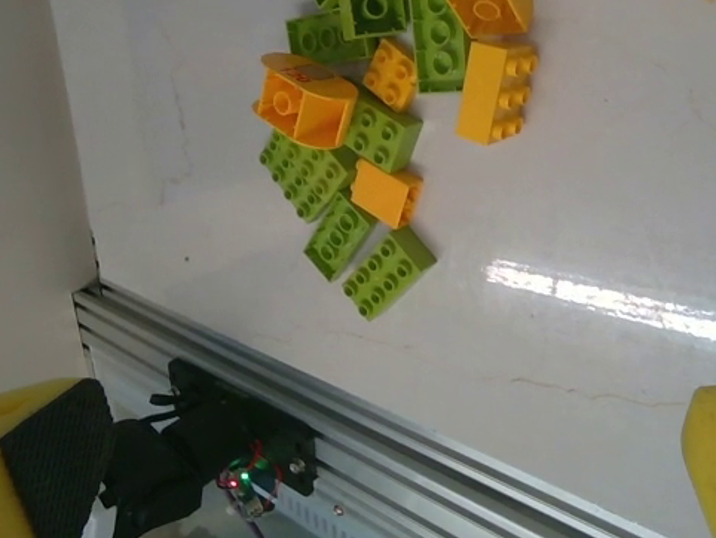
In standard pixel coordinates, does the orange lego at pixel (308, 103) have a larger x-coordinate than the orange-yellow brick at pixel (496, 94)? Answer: no
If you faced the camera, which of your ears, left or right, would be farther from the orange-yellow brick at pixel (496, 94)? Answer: right
